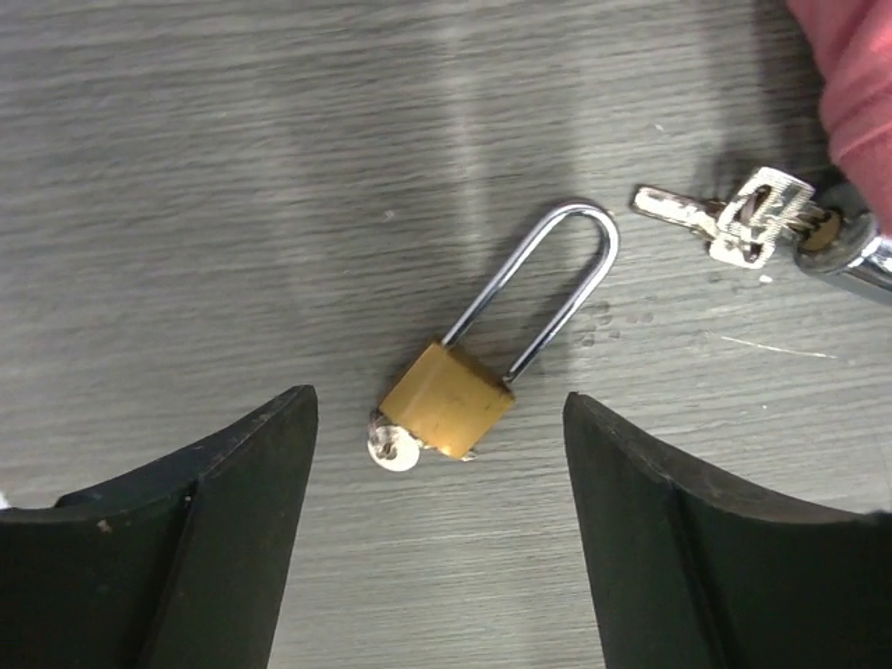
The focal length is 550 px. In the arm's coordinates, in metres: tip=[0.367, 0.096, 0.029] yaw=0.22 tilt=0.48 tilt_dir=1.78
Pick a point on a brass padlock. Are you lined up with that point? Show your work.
Brass padlock: at (450, 397)
Where the gripper would land: (437, 392)
Offset right in the picture ≈ 0.004 m
Offset up in the picture ≈ -0.002 m
Picture right, in the arm's axes = (cos(yaw), sin(yaw)) = (cos(0.22), sin(0.22)) = (0.976, 0.218)
Picture up, in the arm's axes = (-sin(yaw), cos(yaw)) = (-0.218, 0.976)
Move = offset right × picture right + offset up × picture up = 0.004 × (0.976, 0.218) + (-0.002) × (-0.218, 0.976) = (0.004, -0.001) m
New position = tip + move = (0.367, 0.096) + (0.004, -0.001) = (0.371, 0.095) m
Distance to move = √(0.004² + (-0.001)²) = 0.004 m
Lined up (within 0.02 m)? 0.004 < 0.02, so yes
